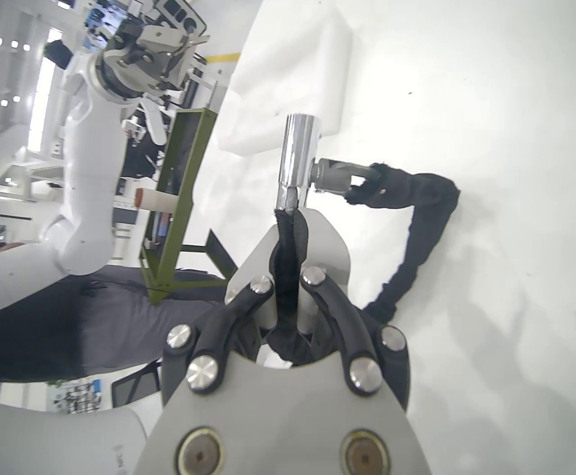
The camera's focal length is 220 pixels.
- I'm trying to tell which is farther from the camera, point (348,80) or point (150,197).
= point (150,197)
- Given 60 cm, is point (343,22) nearer the camera than that?
= Yes.
- How much distance separates the camera from point (456,99) in centimeters?
= 19.8
- Is the distance from the camera to point (192,124) smaller than the distance from the camera to point (353,385)?
= No.
- Depth of point (132,226) from the viewer in centimeters?
= 409.3
